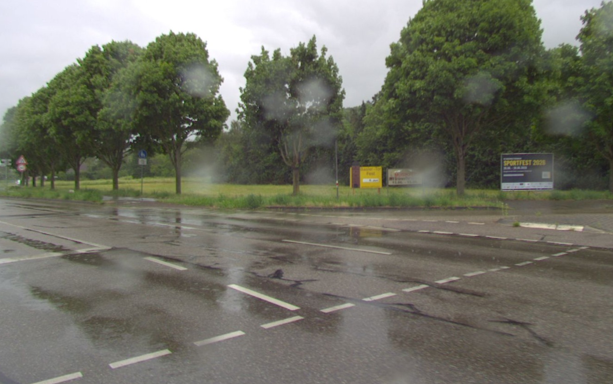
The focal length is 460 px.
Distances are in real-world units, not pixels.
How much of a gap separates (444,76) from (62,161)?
46.5 m

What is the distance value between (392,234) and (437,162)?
1499 inches

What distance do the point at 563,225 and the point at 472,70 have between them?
40.4 feet

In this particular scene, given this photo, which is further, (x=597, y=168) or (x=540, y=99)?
(x=597, y=168)

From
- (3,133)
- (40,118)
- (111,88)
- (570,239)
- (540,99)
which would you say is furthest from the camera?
(3,133)

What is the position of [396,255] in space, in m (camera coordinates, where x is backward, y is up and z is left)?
(-27.88, -3.72, -5.49)

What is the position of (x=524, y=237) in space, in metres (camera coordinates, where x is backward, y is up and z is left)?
(-10.96, -1.05, -5.23)

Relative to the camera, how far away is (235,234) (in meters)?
12.3

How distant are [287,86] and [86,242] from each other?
19.2 m

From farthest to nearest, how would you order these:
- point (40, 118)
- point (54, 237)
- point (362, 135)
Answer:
point (362, 135)
point (40, 118)
point (54, 237)

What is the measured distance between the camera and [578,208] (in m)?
23.3

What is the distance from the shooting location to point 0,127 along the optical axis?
214ft

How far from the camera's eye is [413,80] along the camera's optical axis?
23.7 metres

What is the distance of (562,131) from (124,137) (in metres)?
30.0

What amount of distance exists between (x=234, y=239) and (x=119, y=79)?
2445 cm

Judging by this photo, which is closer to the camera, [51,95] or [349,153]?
[51,95]

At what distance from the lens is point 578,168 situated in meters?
38.8

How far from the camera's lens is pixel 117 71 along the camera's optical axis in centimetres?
3615

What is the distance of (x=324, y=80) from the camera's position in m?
25.6

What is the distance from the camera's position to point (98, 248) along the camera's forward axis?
9736 mm

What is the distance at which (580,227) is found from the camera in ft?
38.3

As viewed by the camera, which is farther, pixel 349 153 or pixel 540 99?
pixel 349 153

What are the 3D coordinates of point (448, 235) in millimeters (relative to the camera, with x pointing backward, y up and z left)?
(-11503, -1061, -3552)
